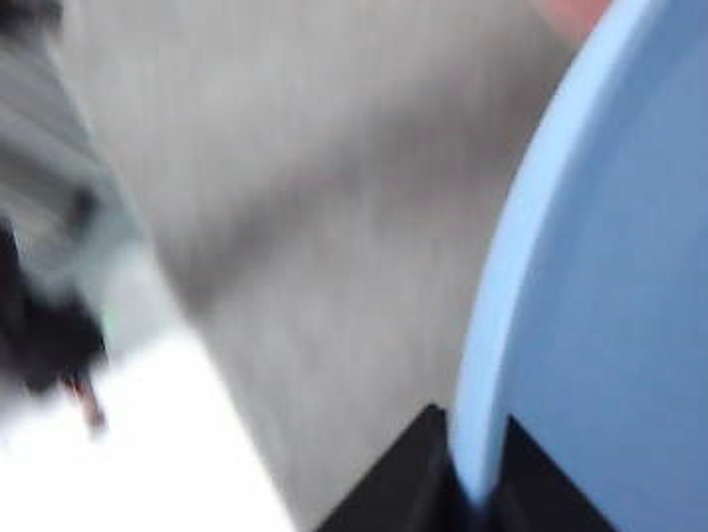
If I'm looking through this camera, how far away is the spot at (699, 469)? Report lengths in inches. About 5.6 inches.
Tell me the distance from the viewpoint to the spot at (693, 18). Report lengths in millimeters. Depth: 129 millimeters.
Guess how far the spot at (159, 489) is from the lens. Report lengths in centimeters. Estimated at 55.3 centimeters.
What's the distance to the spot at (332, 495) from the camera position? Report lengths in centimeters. 49.6 centimeters.
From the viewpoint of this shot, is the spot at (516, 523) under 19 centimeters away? yes
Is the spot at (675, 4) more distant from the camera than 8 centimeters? yes
